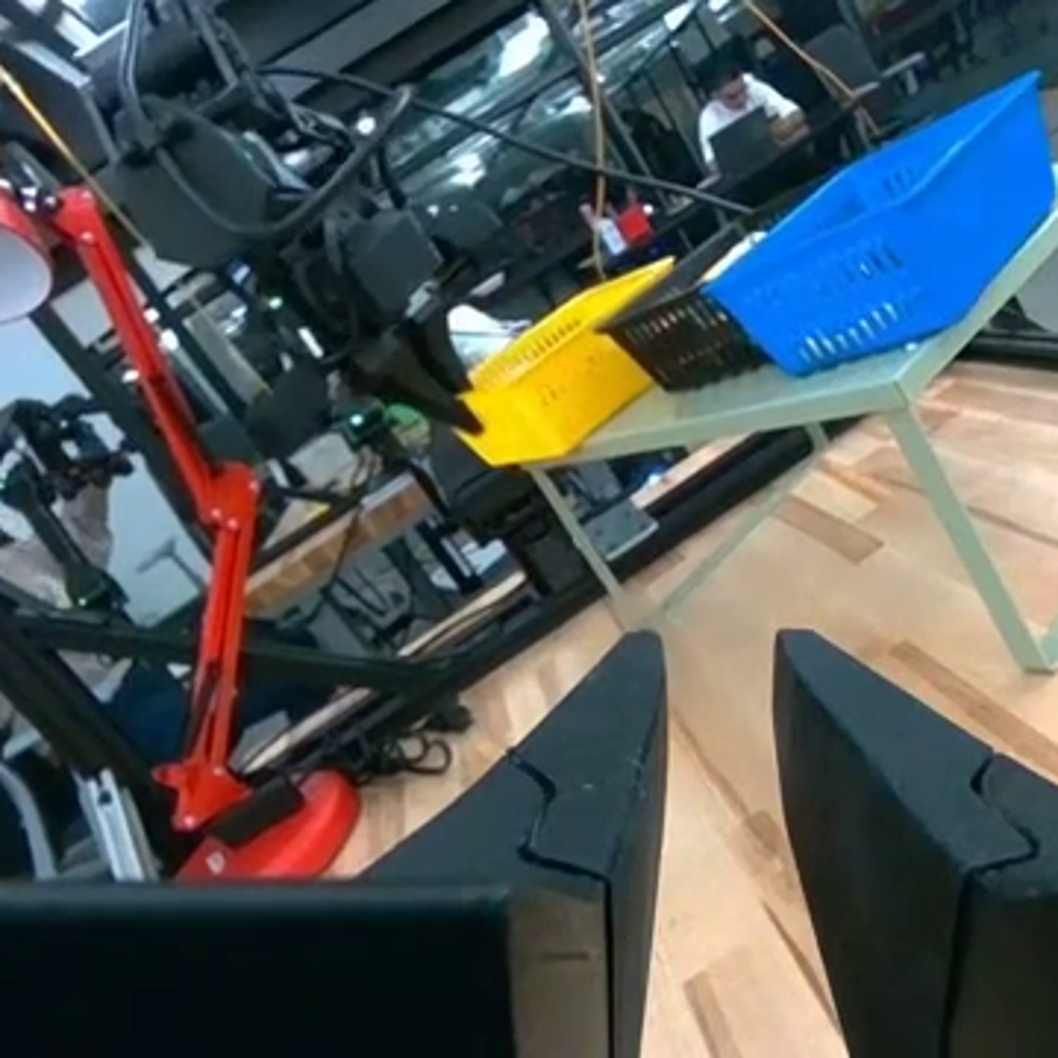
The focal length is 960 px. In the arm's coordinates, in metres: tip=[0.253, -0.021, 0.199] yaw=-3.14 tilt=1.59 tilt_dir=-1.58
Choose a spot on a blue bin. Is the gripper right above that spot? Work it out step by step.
Blue bin: pixel (868, 274)
Where the gripper would land: below the picture
Error right in the picture ≈ 0.075 m
Error up in the picture ≈ 0.299 m
Picture right, in the arm's axes = (cos(yaw), sin(yaw)) = (cos(-3.14), sin(-3.14)) = (-1.000, -0.002)
Picture up, in the arm's axes = (-sin(yaw), cos(yaw)) = (0.002, -1.000)
Move = error right × picture right + error up × picture up = 0.075 × (-1.000, -0.002) + 0.299 × (0.002, -1.000) = (-0.074, -0.299) m
Target = tip + move = (0.253, -0.021) + (-0.074, -0.299) = (0.179, -0.320) m
Distance to move = √((-0.074)² + (-0.299)²) = 0.308 m
Lined up (within 0.02 m)? 0.308 ≥ 0.02, so no
